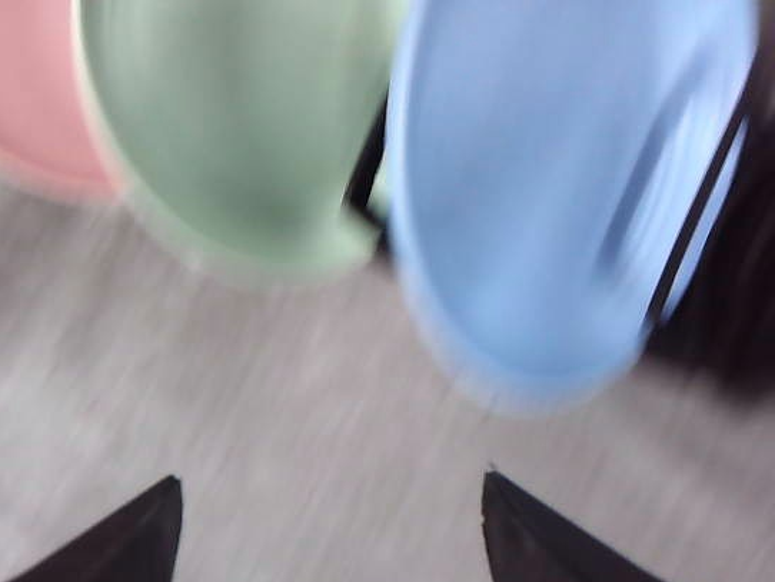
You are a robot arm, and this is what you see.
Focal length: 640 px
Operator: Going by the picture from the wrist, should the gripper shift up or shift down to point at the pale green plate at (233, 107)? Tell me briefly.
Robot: Up in the wrist-cam view.
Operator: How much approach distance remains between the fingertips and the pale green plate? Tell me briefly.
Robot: 23.8 cm along the approach axis.
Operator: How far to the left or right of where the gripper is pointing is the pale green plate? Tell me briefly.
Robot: About 4.8 cm to the left, I think.
